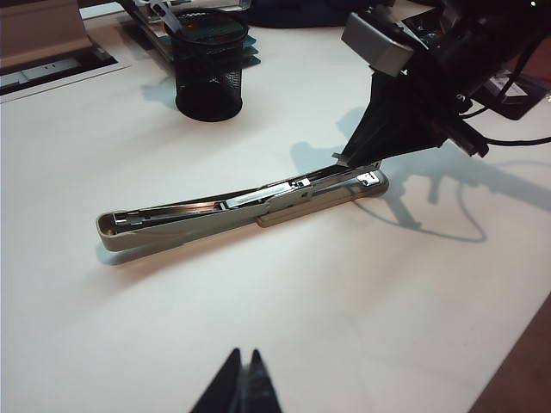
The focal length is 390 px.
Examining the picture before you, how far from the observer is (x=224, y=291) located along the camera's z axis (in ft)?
1.09

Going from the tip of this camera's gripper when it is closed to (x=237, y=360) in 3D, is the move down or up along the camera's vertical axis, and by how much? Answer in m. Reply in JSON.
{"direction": "down", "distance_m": 0.071}

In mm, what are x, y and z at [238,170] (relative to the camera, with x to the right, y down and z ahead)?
(-49, -41, 430)

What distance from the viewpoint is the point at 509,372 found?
313 mm

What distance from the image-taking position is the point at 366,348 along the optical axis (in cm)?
31.3

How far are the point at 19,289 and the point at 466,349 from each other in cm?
36.3

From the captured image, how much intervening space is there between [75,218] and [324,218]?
236mm

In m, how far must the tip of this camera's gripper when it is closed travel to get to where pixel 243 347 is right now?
0.22

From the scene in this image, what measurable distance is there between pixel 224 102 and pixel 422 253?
29.3 cm

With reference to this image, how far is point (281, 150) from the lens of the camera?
1.515ft

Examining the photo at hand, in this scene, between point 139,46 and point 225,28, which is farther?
point 139,46

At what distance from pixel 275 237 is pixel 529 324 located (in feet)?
0.78

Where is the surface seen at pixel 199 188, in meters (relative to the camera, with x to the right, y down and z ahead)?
(-0.087, -0.020, 0.406)

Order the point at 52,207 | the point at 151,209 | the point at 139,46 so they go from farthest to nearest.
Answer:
the point at 139,46
the point at 52,207
the point at 151,209

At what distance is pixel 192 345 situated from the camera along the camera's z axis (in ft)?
0.98

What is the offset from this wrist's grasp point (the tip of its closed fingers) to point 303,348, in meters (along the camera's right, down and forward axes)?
(0.025, 0.073, 0.212)

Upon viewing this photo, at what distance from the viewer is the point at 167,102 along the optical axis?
49.6 cm

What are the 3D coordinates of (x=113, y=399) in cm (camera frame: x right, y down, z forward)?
(-11.6, 13.1, 26.8)

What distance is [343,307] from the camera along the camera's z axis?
335 mm

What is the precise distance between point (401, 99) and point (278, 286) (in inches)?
7.78

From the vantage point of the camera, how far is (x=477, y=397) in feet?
0.98

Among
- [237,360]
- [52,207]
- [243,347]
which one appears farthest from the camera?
[52,207]

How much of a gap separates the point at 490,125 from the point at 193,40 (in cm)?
41.1

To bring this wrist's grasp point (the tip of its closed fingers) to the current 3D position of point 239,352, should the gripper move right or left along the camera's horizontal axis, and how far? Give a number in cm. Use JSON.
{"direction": "left", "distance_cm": 2.4}

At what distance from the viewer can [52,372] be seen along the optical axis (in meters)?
0.27

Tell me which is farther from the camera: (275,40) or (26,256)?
(275,40)

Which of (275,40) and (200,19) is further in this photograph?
(275,40)
